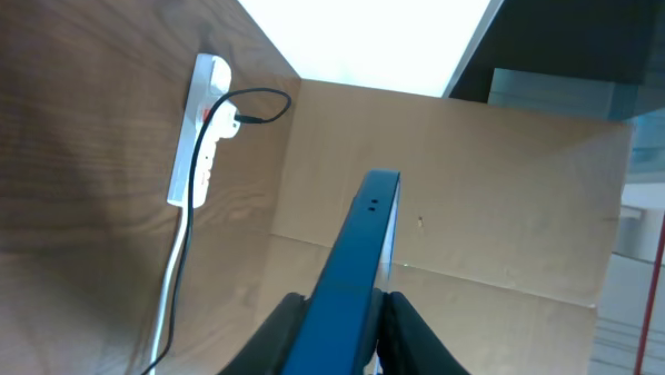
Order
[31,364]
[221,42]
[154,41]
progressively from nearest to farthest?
[31,364]
[154,41]
[221,42]

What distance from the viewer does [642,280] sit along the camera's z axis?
105.25 inches

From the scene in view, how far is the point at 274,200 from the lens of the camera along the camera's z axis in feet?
3.022

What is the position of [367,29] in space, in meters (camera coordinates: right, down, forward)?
(0.058, -0.264, 0.599)

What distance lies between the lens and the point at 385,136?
87.9cm

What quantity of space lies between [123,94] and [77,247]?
0.158 meters

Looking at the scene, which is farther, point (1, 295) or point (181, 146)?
point (181, 146)

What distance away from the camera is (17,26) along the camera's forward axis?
0.259m

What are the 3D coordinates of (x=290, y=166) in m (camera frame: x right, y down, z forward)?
(-0.107, -0.054, 0.934)

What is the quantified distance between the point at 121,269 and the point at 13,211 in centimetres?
15.3

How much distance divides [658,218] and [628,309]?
73.3 cm

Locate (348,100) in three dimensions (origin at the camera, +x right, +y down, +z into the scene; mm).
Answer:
(40, -217, 901)

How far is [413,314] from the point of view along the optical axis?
80 millimetres

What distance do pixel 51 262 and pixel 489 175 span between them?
797 mm

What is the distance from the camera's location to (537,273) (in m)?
0.802

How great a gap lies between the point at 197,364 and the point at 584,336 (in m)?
0.810

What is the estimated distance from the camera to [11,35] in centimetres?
25.6

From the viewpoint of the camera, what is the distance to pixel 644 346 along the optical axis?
2.641 meters

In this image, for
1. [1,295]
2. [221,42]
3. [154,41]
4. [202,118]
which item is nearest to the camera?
[1,295]

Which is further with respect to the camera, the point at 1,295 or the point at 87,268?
the point at 87,268

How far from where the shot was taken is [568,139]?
786mm

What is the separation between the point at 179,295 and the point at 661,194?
8.426 feet

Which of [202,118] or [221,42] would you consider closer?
[202,118]
